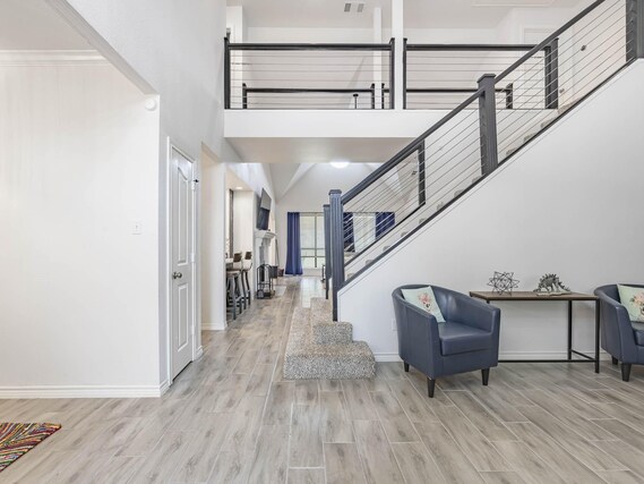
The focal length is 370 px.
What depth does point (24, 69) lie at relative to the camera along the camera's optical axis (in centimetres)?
281

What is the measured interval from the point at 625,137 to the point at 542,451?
11.2 ft

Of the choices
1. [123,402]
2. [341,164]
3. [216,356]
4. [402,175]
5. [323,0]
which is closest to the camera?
[123,402]

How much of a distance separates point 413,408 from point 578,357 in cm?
227

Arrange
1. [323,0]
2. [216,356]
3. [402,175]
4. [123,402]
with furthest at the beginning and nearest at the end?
[402,175] > [323,0] > [216,356] > [123,402]

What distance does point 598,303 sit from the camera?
3.59m

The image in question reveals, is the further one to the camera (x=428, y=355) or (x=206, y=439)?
(x=428, y=355)

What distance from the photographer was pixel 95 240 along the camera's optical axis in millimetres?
2863

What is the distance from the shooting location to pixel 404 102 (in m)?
4.96

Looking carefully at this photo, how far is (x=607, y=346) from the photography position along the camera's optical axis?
3.52 m

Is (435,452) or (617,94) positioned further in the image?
(617,94)

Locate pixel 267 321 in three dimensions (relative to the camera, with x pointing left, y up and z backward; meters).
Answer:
(0.84, -1.22, -5.69)

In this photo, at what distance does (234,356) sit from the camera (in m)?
3.92

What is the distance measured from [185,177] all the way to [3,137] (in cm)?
138

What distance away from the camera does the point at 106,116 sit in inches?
113

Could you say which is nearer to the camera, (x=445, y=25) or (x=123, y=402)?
(x=123, y=402)

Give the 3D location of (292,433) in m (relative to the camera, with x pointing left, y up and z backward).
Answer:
(0.19, -1.22, -2.37)

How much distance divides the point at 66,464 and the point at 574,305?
4485mm

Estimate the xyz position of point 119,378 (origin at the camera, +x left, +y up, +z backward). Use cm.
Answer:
(160, -107, -287)

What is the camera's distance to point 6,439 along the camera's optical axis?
2.23 m

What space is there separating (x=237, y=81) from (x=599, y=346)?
550 centimetres

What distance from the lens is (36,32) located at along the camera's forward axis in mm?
2419

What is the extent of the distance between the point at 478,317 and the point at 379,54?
5.16 meters
